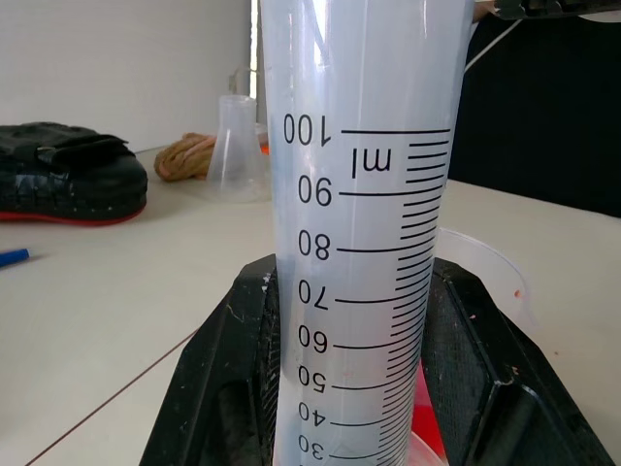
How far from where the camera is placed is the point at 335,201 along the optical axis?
0.212ft

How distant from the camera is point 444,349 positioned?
7.4cm

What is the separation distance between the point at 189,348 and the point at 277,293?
0.076ft

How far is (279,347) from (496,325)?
44mm

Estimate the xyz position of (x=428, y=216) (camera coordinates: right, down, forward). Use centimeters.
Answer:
(2.2, -0.3, 7.0)

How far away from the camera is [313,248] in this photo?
70 millimetres

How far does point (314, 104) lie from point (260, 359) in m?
0.04

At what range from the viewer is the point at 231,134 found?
0.50 metres

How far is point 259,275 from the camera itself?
0.08m

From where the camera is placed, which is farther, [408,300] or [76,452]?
[76,452]

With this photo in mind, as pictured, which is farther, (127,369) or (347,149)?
(127,369)

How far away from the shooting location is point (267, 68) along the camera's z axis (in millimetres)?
68

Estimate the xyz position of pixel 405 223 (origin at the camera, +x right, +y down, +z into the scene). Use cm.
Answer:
(1.7, -0.2, 6.7)

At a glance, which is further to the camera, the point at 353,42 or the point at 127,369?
the point at 127,369

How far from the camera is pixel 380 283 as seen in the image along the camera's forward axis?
70 mm

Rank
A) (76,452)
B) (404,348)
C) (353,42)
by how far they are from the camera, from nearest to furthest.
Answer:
(353,42) < (404,348) < (76,452)

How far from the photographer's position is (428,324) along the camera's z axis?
85 mm

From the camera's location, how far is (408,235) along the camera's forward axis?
68 millimetres

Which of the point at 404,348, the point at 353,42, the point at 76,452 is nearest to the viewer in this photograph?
the point at 353,42

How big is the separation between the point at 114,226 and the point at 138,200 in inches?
1.69

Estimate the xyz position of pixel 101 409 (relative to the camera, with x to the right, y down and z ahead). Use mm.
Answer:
(-127, 106, 232)

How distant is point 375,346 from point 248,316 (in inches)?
1.04
